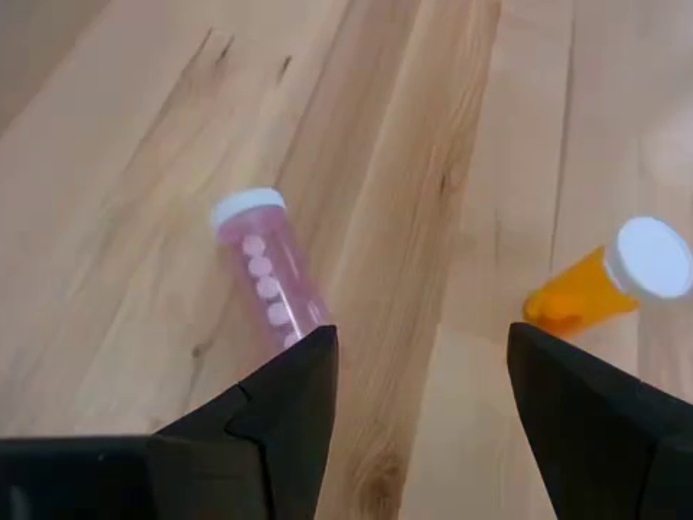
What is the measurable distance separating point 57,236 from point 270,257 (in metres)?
0.073

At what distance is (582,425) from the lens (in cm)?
7.1

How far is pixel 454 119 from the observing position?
0.725 ft

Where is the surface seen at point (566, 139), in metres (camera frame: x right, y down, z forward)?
(0.111, -0.061, 0.228)

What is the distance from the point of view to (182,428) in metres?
0.063

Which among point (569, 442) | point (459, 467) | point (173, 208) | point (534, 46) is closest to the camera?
point (569, 442)

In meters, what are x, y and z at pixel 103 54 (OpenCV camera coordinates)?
(-0.101, -0.086, 0.203)

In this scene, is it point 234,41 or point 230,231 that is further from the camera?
point 234,41

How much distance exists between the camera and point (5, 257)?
16.3 centimetres

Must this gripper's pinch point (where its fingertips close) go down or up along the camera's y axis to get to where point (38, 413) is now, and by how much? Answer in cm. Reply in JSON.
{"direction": "down", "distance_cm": 2.6}

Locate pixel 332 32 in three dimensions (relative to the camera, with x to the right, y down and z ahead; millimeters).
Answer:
(-6, -111, 230)

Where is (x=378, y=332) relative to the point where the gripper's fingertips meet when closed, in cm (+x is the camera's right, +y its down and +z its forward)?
(-0.6, 0.7, 6.4)

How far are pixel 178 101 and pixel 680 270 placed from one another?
19.4cm

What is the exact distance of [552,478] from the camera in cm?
8.2

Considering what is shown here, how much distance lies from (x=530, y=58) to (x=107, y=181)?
0.711 ft

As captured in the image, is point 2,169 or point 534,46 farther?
point 534,46

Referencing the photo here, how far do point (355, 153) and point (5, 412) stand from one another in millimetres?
151

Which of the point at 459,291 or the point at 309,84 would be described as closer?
the point at 459,291

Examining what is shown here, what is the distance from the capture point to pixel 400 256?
0.187 m

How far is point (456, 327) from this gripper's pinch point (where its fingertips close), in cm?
7.4

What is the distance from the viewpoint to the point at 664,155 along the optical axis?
236 mm

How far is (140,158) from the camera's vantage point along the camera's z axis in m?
0.186

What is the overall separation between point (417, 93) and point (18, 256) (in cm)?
17.5

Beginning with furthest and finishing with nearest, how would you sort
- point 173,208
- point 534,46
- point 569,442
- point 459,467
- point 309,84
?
point 534,46 → point 309,84 → point 173,208 → point 459,467 → point 569,442

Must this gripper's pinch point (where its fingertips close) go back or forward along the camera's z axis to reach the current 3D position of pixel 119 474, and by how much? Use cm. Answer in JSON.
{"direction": "back", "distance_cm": 7.1}

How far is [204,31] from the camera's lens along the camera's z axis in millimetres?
217

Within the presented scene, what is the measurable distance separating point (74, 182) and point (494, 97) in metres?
0.190
